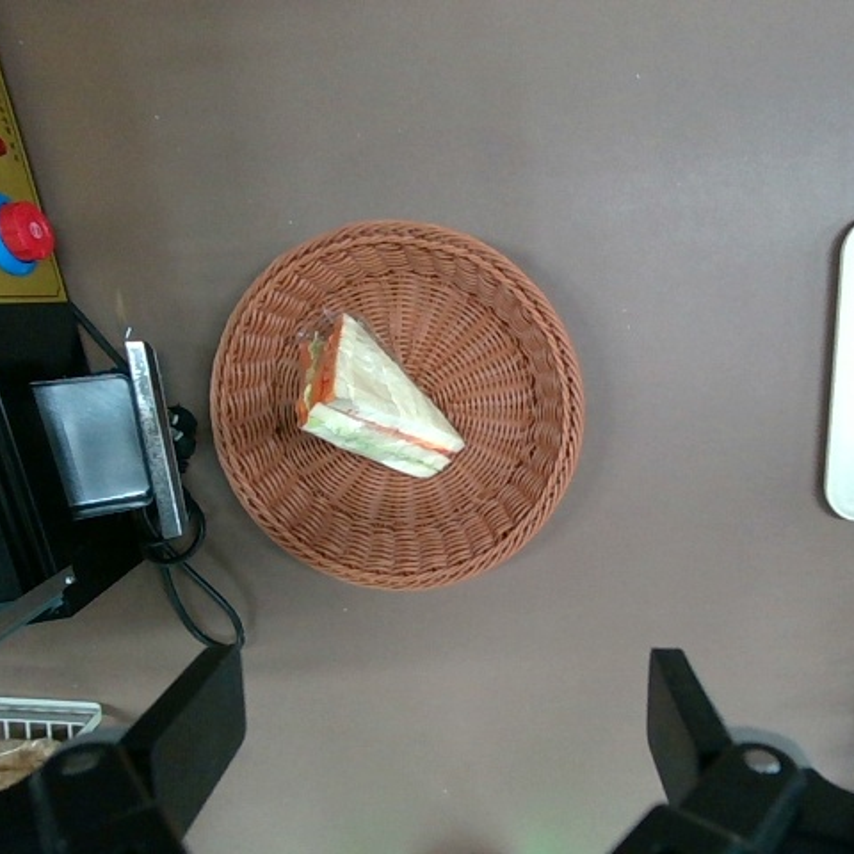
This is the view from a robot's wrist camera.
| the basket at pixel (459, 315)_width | 11.3 inches. |
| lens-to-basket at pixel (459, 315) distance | 22.1 inches. |
